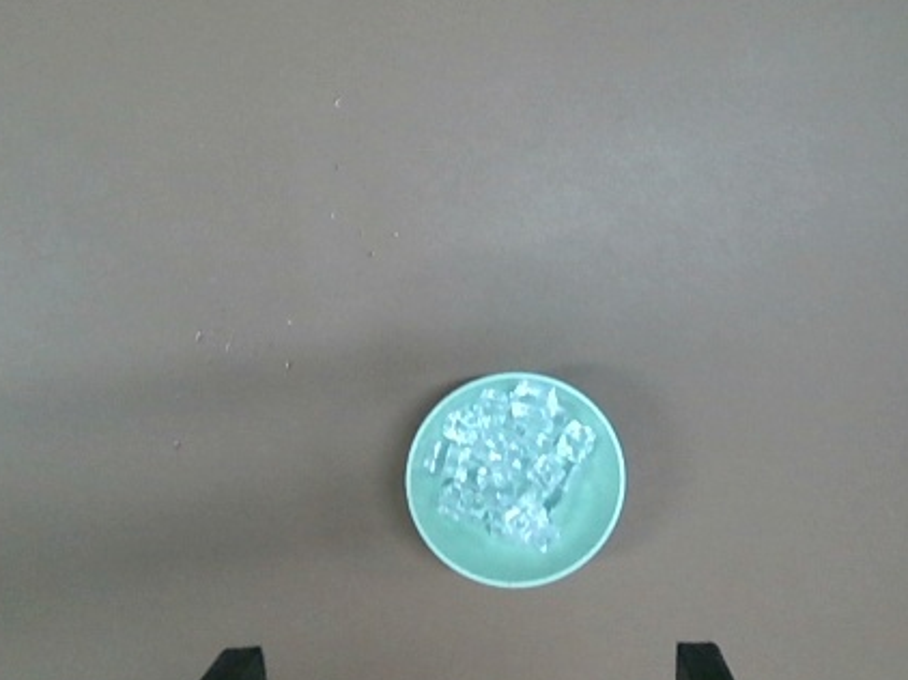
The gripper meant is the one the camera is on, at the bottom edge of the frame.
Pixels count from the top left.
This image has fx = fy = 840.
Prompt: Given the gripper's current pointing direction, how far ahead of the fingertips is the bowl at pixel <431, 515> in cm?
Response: 36.7

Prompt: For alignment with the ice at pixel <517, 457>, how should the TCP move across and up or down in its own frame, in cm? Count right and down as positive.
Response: (0.9, 4.2)

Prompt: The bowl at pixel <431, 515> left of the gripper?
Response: Yes.

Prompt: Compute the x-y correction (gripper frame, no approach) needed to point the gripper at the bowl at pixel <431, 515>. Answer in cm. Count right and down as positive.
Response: (-4.6, 7.9)

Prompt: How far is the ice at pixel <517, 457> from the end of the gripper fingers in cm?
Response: 37.4

